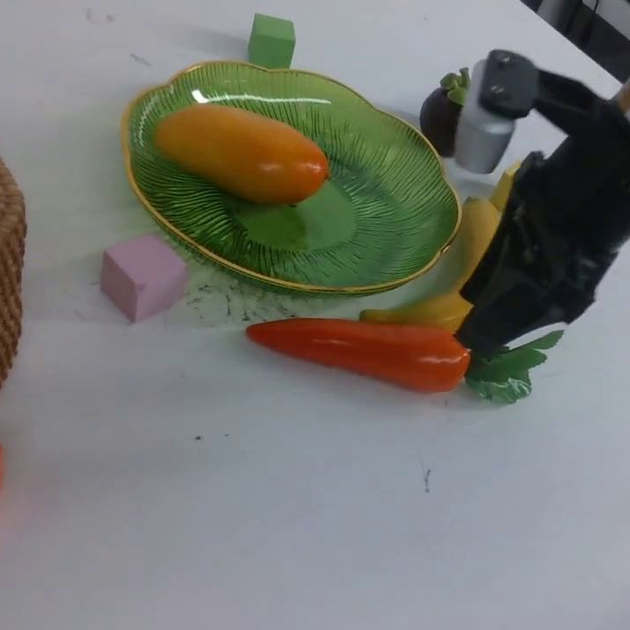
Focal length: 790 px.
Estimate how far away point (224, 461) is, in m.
0.45
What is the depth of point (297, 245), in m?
0.57
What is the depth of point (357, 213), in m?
0.62
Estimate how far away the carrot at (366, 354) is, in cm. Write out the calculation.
Actual size: about 13.1 cm
Edge pixels: (266, 347), (470, 362)
Size in pixels = sqrt((470 - 266)^2 + (362 - 347)^2) = 205 px
Depth = focal length * actual size / size in pixels = 790 * 13.1 / 205 = 50.5 cm
